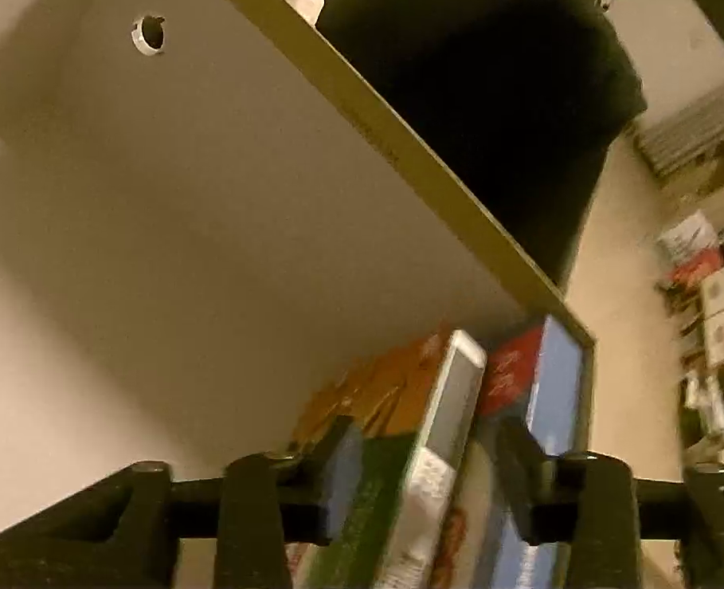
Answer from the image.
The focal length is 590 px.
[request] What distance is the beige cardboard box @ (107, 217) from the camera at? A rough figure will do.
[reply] 23 centimetres
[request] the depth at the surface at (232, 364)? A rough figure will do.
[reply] 24 centimetres
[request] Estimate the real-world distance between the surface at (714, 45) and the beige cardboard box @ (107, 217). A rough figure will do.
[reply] 456 centimetres
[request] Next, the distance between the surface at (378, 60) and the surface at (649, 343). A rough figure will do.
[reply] 239 centimetres
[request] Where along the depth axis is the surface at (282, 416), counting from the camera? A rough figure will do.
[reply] 25 centimetres
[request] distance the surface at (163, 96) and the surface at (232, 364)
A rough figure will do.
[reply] 11 centimetres
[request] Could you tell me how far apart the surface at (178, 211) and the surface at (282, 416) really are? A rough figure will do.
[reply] 10 centimetres
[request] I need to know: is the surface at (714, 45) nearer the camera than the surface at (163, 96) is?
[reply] no
